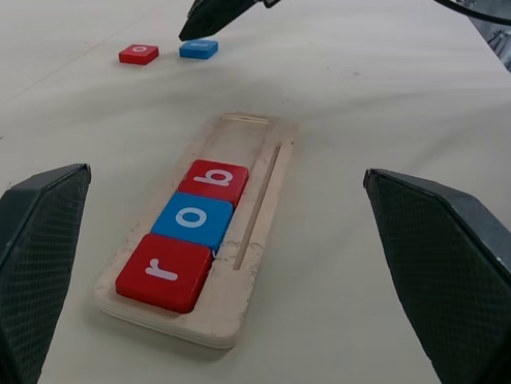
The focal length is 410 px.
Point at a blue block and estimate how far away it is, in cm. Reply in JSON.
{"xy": [196, 219], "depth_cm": 19.8}
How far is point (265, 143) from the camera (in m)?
0.269
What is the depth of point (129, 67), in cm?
40.9
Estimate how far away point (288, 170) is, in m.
0.253
